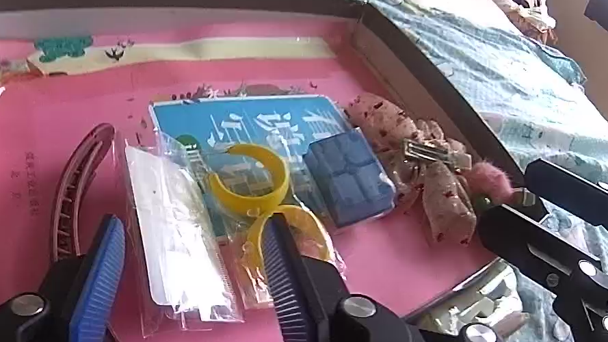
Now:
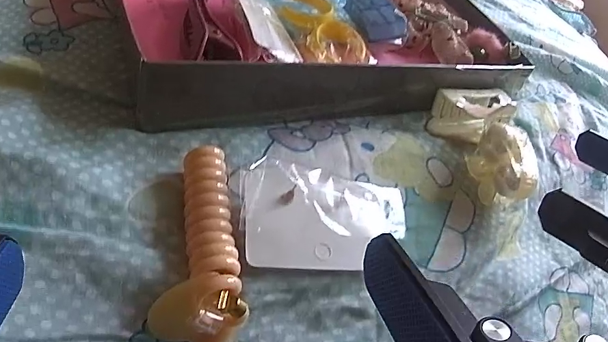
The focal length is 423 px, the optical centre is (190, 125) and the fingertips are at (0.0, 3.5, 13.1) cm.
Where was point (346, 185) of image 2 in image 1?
out of view
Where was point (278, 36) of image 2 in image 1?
[199, 238]
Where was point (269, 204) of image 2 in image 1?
out of view
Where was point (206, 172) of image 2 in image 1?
out of view
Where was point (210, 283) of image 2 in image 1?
out of view
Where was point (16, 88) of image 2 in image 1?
out of view
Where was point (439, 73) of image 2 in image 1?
[434, 302]
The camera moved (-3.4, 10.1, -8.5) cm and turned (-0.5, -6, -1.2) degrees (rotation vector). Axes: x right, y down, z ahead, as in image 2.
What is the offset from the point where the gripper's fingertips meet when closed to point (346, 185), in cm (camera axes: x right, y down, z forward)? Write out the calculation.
Match in image 1: out of view, so can't triangulate
Depth ≈ 17.5 cm
Right of the camera ≈ 6.8 cm
Down from the camera ≈ 2.6 cm
From the fingertips = (right, down, depth) − fingertips = (6.8, 2.6, 17.5) − (0.0, 3.5, 13.1) = (6.8, -0.9, 4.4) cm
Between the fingers? no
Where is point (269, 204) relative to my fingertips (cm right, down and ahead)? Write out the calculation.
Match in image 1: out of view, so can't triangulate
Depth ≈ 16.1 cm
Right of the camera = (x − centre x) × depth ÷ focal length = (269 − 190) × 16.1 ÷ 423 = 3.0 cm
Down from the camera = (y − centre y) × depth ÷ focal length = (204 − 125) × 16.1 ÷ 423 = 3.0 cm
From the fingertips = (right, down, depth) − fingertips = (3.0, 3.0, 16.1) − (0.0, 3.5, 13.1) = (3.0, -0.5, 3.0) cm
Between the fingers? no
